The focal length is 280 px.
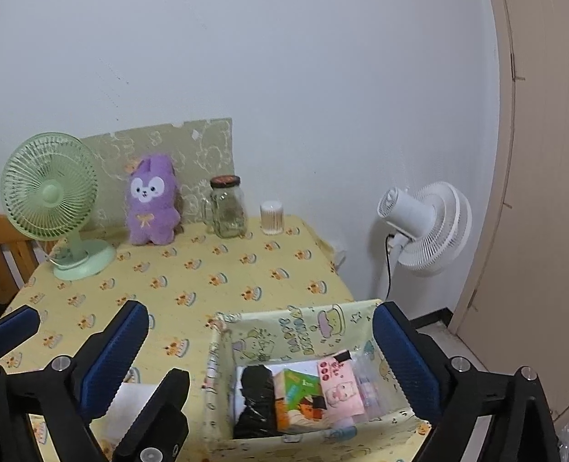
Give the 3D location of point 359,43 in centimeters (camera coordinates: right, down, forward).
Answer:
(22.9, -53.4, 65.8)

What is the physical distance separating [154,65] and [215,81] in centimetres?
16.6

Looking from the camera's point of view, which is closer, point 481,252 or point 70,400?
point 70,400

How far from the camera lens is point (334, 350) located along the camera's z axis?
0.33m

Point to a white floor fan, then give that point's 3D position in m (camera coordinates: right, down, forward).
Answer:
(426,226), at (0.404, -0.011, 0.727)

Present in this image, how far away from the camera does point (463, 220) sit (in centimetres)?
64.6

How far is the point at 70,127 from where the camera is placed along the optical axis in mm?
559

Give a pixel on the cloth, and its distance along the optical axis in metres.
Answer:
(134, 404), 0.245 metres

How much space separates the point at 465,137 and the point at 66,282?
4.351ft

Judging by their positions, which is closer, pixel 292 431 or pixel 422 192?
pixel 292 431

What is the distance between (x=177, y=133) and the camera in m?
0.66

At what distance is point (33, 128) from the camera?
0.52 m

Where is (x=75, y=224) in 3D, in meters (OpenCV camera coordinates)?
(-0.419, -0.012, 0.455)

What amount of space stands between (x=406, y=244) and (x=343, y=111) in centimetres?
42.8

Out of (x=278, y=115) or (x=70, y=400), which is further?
(x=278, y=115)

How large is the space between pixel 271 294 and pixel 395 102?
68.5 cm

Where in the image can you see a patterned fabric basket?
(216, 372)

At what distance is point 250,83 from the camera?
0.65 m

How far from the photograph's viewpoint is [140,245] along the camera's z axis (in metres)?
0.64

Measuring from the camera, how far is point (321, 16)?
603 mm
